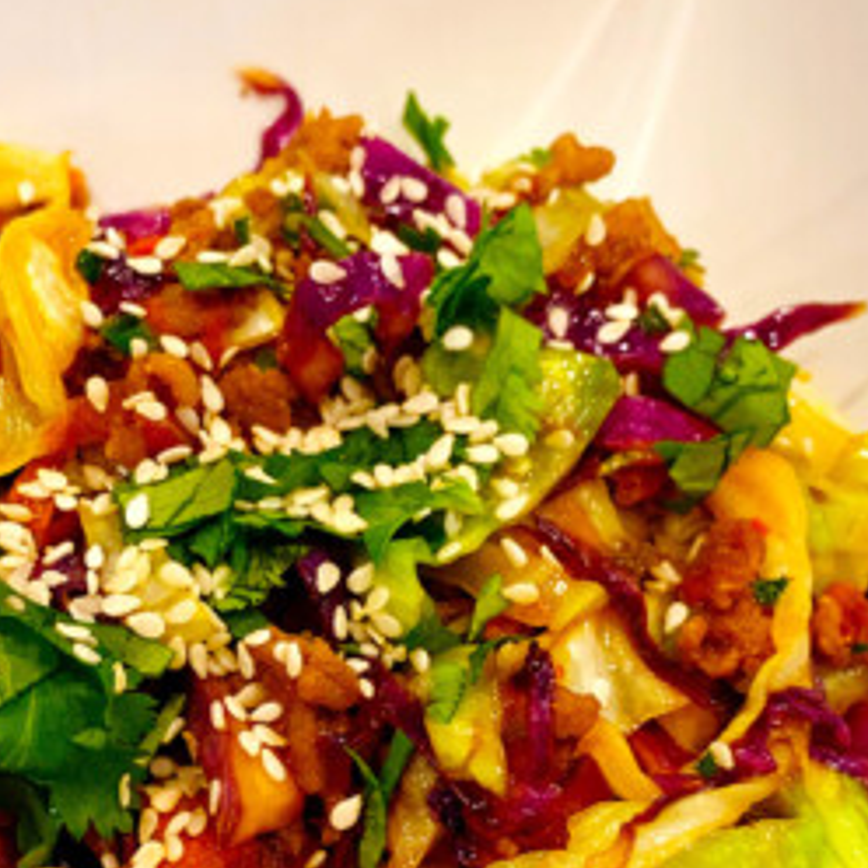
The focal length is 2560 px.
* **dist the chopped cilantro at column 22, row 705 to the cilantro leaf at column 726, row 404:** 9 cm
